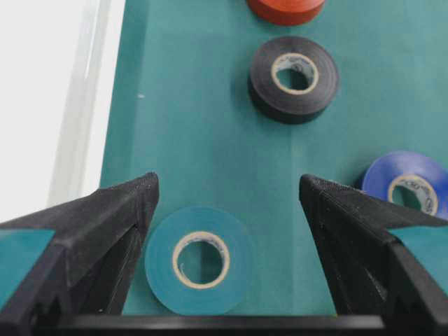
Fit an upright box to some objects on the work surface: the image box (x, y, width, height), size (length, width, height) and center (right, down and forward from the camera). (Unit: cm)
black tape roll: [249, 36, 90, 88]; [7.2, 6.8, 1.6]; [5.4, -6.9, 35.6] cm

